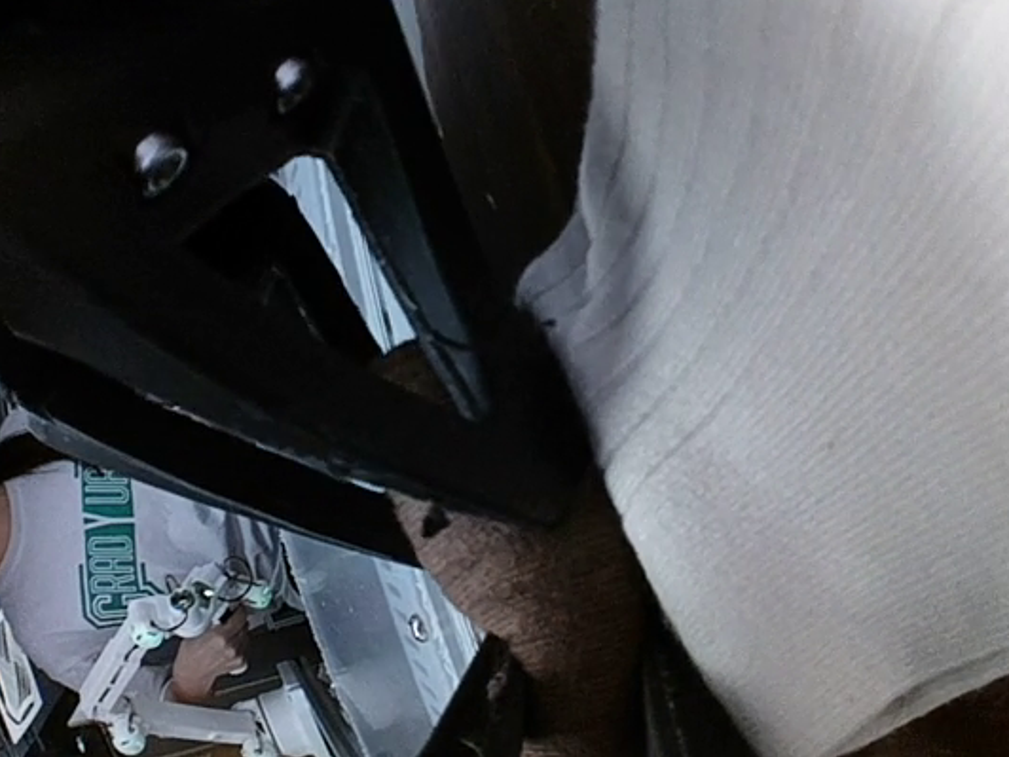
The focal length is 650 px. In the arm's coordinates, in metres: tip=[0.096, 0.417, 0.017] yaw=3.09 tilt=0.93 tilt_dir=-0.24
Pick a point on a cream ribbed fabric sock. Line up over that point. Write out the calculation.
Cream ribbed fabric sock: at (856, 285)
Spot straight below the gripper: (635, 624)
Error right in the picture ≈ 0.031 m
Error up in the picture ≈ 0.063 m
Picture right, in the arm's axes = (cos(yaw), sin(yaw)) = (cos(3.09), sin(3.09)) = (-0.999, 0.052)
Picture up, in the arm's axes = (-sin(yaw), cos(yaw)) = (-0.052, -0.999)
Move = error right × picture right + error up × picture up = 0.031 × (-0.999, 0.052) + 0.063 × (-0.052, -0.999) = (-0.034, -0.061) m
Goal = tip + move = (0.096, 0.417) + (-0.034, -0.061) = (0.062, 0.356) m
Length of the move = √((-0.034)² + (-0.061)²) = 0.070 m
Lined up before the move (within 0.02 m)? 0.070 ≥ 0.02, so no
